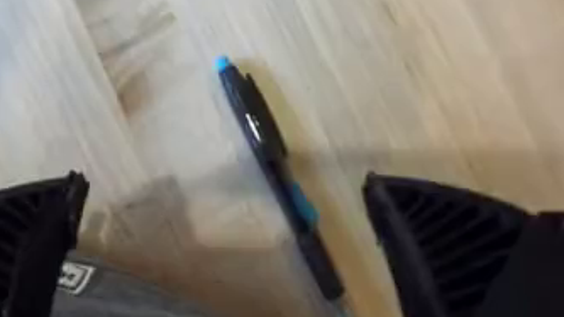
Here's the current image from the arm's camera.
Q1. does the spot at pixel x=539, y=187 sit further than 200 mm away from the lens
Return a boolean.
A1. true

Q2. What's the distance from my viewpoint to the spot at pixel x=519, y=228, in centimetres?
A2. Looks like 14.7 cm.

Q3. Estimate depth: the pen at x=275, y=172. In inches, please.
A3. Roughly 12.4 in.

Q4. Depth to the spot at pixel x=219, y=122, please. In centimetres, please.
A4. 32.1 cm from the camera.

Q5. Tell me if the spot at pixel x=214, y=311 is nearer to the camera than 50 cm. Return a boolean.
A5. true

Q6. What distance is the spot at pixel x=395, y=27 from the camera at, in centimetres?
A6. I'd estimate 32.3 cm.

